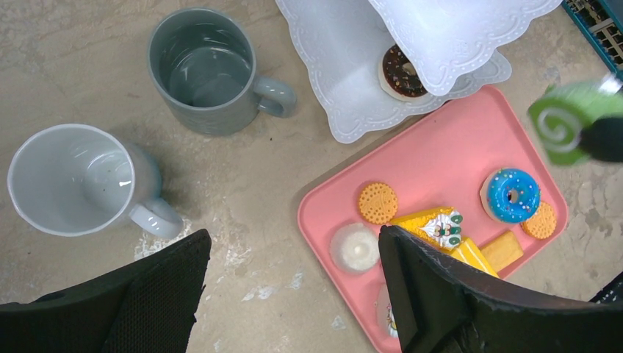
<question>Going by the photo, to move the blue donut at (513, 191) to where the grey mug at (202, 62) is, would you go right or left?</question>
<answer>left</answer>
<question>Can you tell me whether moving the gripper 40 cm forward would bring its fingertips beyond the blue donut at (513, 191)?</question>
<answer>yes</answer>
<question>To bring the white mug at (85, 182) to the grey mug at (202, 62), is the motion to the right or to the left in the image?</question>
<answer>right</answer>
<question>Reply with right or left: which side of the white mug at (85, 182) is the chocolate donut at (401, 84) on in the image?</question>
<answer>right</answer>
